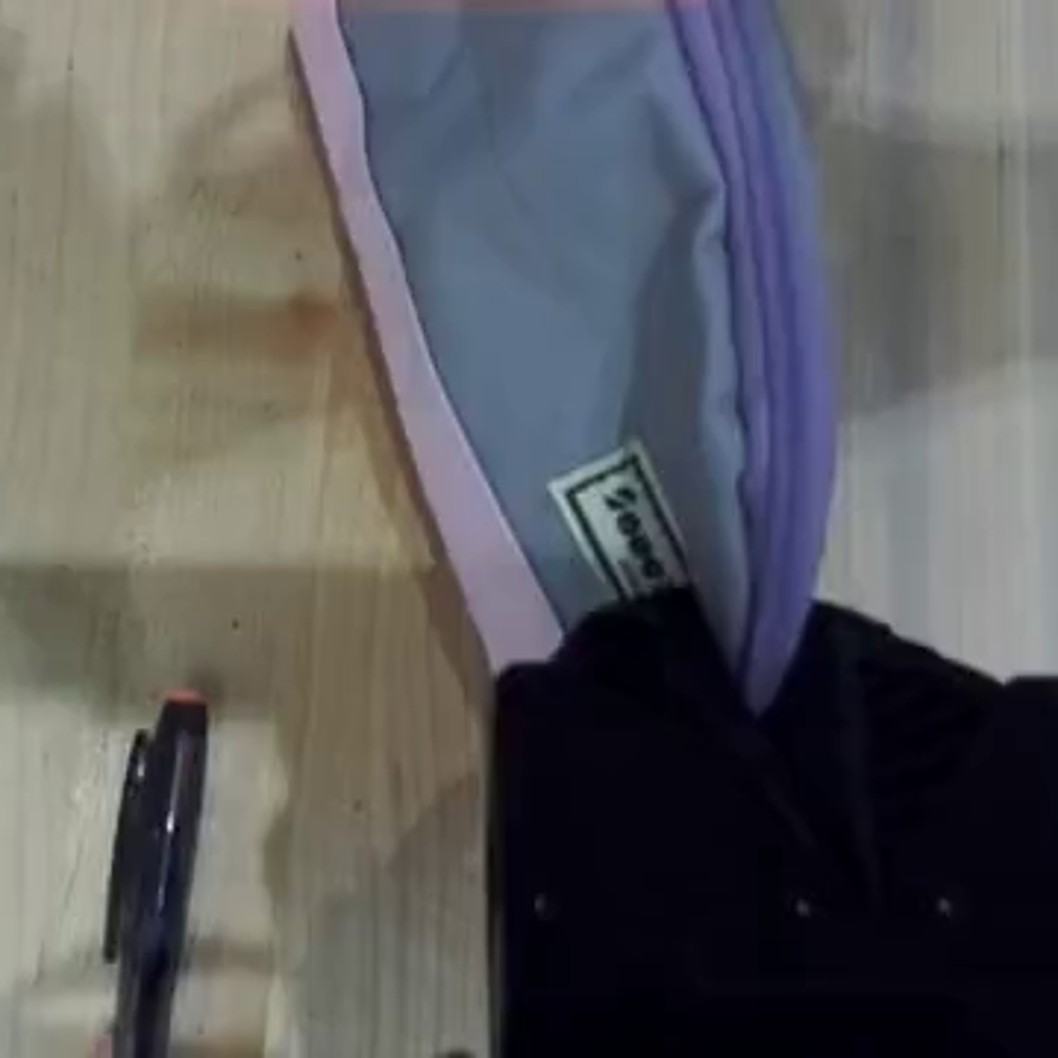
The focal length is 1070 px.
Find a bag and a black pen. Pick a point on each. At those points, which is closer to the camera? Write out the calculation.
Bag: at (565, 295), depth ≈ 19.3 cm
Black pen: at (157, 865), depth ≈ 22.4 cm
Depths: 19.3 < 22.4
Closer: bag
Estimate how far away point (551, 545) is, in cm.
20.0
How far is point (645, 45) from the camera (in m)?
0.18
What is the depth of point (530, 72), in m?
0.19
